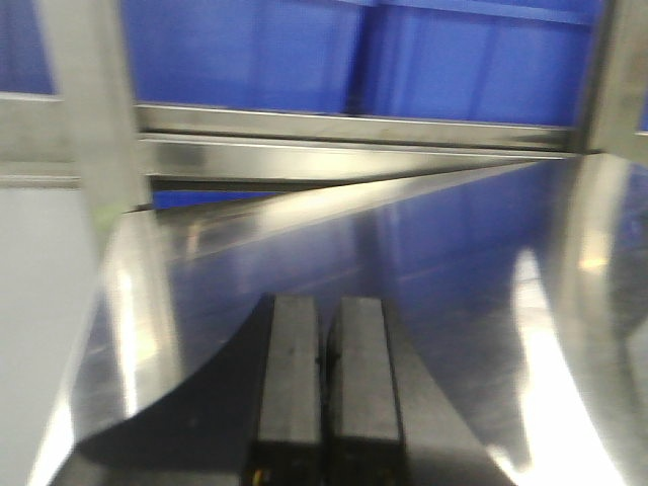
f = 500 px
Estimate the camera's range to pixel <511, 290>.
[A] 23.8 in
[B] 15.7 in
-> [B]
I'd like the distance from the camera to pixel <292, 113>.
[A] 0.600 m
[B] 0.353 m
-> [A]
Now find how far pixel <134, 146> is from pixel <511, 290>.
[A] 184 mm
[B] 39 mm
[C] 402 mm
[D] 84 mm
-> [C]
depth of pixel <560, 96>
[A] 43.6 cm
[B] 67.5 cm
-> [B]
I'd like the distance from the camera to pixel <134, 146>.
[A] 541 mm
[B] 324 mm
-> [A]
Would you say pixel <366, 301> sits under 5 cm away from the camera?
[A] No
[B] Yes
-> [A]
